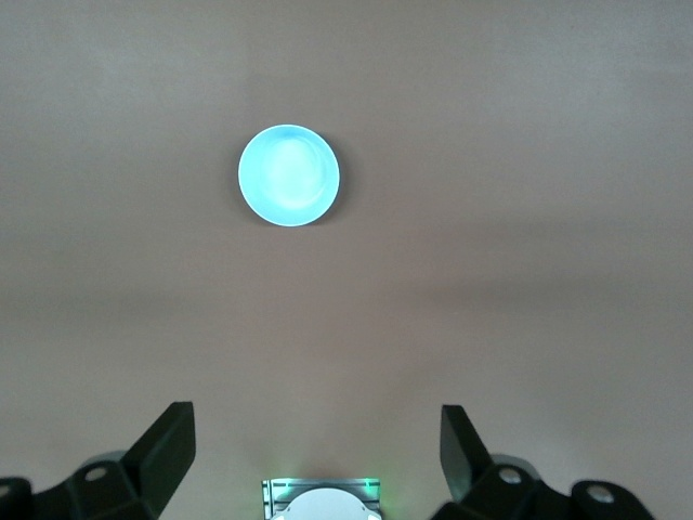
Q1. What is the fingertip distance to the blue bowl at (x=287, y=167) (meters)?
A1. 0.421

